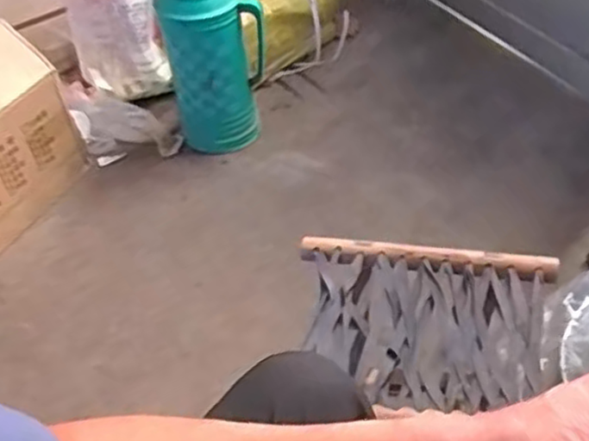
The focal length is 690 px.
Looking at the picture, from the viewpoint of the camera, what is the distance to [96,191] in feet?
4.277

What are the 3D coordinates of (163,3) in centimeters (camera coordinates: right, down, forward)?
(-20.8, -35.3, 121.8)

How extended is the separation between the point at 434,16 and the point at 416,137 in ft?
1.309

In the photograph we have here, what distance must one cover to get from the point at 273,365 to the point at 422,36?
4.047 ft

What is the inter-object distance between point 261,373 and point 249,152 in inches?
35.90

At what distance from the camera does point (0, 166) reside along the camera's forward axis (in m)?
1.153

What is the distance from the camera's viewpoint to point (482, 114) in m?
1.381

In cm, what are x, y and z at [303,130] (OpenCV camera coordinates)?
(2.4, -17.2, 137.9)

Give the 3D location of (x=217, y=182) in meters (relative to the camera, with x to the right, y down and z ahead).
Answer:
(-0.138, -0.068, 1.334)

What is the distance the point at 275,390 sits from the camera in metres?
0.493

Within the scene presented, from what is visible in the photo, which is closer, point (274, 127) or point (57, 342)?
point (57, 342)

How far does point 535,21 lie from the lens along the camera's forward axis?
141.4 cm

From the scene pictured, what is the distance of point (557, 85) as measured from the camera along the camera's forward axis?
1.346 meters

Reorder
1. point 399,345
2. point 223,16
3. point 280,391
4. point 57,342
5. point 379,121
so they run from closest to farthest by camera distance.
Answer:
point 280,391
point 399,345
point 57,342
point 223,16
point 379,121

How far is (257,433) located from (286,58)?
48.66 inches

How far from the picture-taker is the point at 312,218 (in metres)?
1.224

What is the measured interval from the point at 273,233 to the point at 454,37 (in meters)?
0.672

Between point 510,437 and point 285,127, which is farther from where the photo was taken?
point 285,127

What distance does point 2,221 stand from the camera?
1198mm

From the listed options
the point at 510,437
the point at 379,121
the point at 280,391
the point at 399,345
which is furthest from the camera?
the point at 379,121

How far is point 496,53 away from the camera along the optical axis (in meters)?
1.467

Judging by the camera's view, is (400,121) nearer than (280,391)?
No

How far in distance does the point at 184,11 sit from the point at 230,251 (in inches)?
15.84
